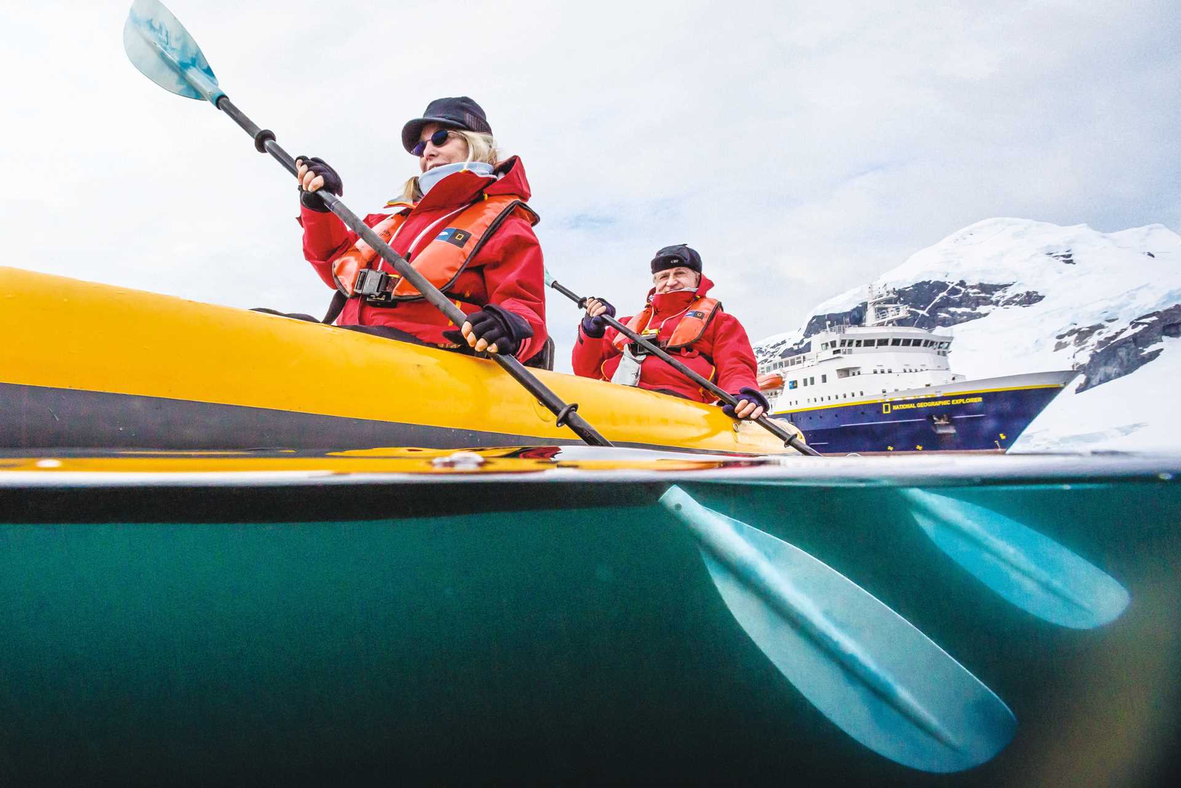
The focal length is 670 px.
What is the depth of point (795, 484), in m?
0.703
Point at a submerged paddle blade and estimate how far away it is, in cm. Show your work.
Position in the image: (848, 649)
Opposite edges: (660, 500), (986, 758)
Apparent span = √((986 − 660)² + (758 − 500)²) = 416 px
Real span ≈ 43.1 cm
Depth = focal length × real span / apparent span = 670 × 43.1 / 416 = 69.4 cm
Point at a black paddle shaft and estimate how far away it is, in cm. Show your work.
Position in the image: (419, 280)
Opposite edges: (218, 100), (607, 443)
Apparent span = √((607 − 218)² + (443 − 100)²) = 519 px
Real span ≈ 108.2 cm
Depth = focal length × real span / apparent span = 670 × 108.2 / 519 = 139.7 cm
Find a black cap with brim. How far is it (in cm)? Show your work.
Position in the image: (446, 118)
Opposite edges: (401, 131), (483, 110)
Apparent span = √((483 − 401)² + (131 − 110)²) = 85 px
Real span ≈ 22.9 cm
Depth = focal length × real span / apparent span = 670 × 22.9 / 85 = 180.5 cm
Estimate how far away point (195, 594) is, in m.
0.667
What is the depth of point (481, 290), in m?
1.599
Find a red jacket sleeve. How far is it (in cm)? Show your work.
Position in the image: (517, 277)
Opposite edges: (505, 220), (532, 353)
Apparent span = √((532 − 505)² + (353 − 220)²) = 136 px
Real span ≈ 31.7 cm
Depth = focal length × real span / apparent span = 670 × 31.7 / 136 = 156.2 cm
